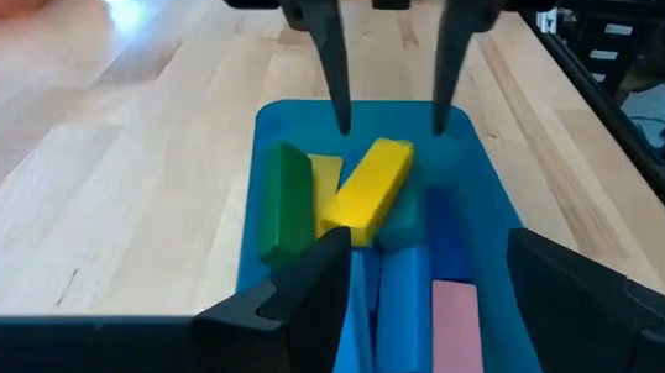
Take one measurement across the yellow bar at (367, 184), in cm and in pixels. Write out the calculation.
Real span ≈ 2.9 cm
Endpoints: (351, 174), (394, 202)
Apparent span = √((394 - 351)² + (202 - 174)²) = 51 px
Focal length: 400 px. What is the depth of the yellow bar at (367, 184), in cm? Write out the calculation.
Depth = focal length × real span / apparent span = 400 × 2.9 / 51 = 22.7 cm
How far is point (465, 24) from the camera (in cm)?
17.7
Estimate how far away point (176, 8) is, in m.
0.467
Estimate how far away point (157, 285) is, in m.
0.216
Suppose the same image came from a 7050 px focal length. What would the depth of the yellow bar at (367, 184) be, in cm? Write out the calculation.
Depth = focal length × real span / apparent span = 7050 × 2.9 / 51 = 400.9 cm
